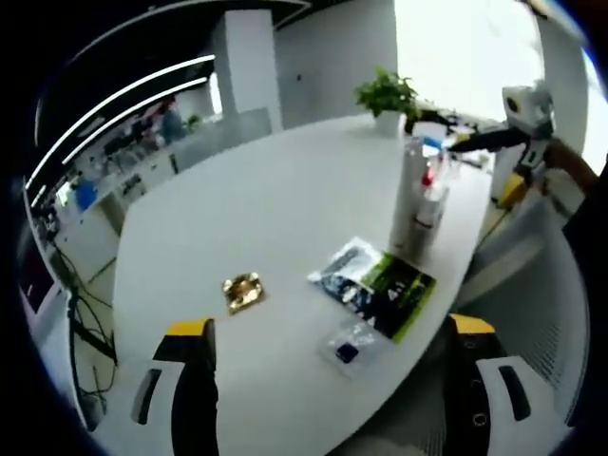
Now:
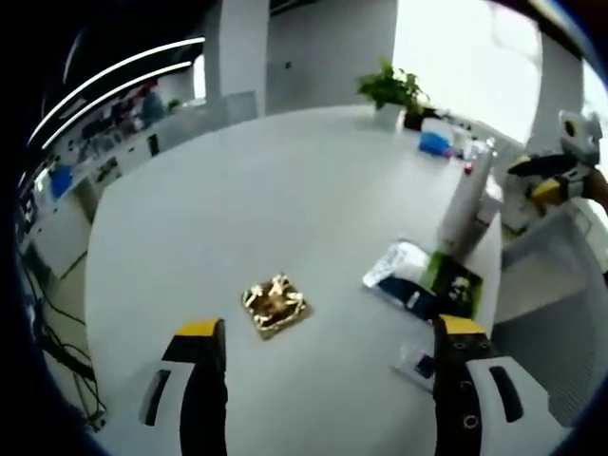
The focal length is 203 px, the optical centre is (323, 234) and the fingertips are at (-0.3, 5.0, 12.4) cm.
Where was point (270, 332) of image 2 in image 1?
[235, 309]
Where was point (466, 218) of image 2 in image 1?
[407, 221]
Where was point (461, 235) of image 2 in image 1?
[407, 237]
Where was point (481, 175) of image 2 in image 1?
[414, 178]
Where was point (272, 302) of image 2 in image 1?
[241, 289]
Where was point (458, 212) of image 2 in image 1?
[399, 216]
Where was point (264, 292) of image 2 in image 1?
[238, 282]
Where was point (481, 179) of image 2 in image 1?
[414, 181]
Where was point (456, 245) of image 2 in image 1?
[405, 247]
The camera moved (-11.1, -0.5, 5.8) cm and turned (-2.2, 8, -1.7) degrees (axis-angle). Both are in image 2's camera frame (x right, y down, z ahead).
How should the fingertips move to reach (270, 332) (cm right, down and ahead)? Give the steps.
Match in image 1: (235, 309)
Lens distortion: too large to triangulate
Depth ~ 18.6 cm
Right of the camera ~ -5.5 cm
Down from the camera ~ 10.1 cm
From the fingertips = (right, down, depth) - fingertips = (-5.5, 10.1, 18.6) - (-0.3, 5.0, 12.4) = (-5.2, 5.1, 6.2) cm
If I closed now, would that point be between the fingertips? no
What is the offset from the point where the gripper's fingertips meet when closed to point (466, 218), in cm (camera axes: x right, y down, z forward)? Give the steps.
Match in image 1: (407, 221)
Lens distortion: too large to triangulate
Depth ~ 21.1 cm
Right of the camera ~ 18.3 cm
Down from the camera ~ -2.0 cm
From the fingertips = (right, down, depth) - fingertips = (18.3, -2.0, 21.1) - (-0.3, 5.0, 12.4) = (18.6, -7.0, 8.7) cm
If I closed now, would that point be between the fingertips? no
